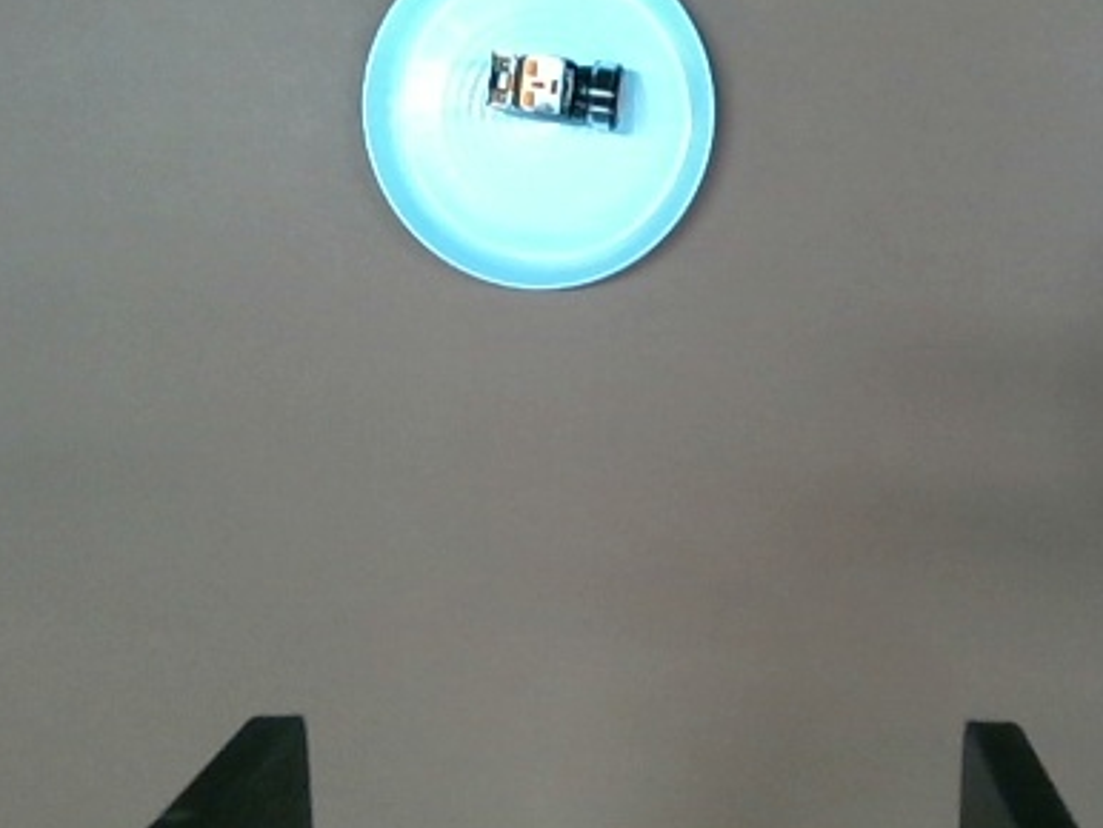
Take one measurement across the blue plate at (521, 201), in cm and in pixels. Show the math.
Physical size: about 18.4 cm
Opposite edges: (364, 108), (712, 108)
Size in the image = 712 - 364 = 348 px
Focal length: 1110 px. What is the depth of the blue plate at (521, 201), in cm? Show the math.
Distance = focal length * physical size / size in the image = 1110 * 18.4 / 348 = 58.7 cm
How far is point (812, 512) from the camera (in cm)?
62.6
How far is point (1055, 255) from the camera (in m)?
0.600
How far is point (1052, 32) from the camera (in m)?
0.582
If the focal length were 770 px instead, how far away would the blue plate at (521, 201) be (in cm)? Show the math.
Distance = focal length * physical size / size in the image = 770 * 18.4 / 348 = 40.7 cm
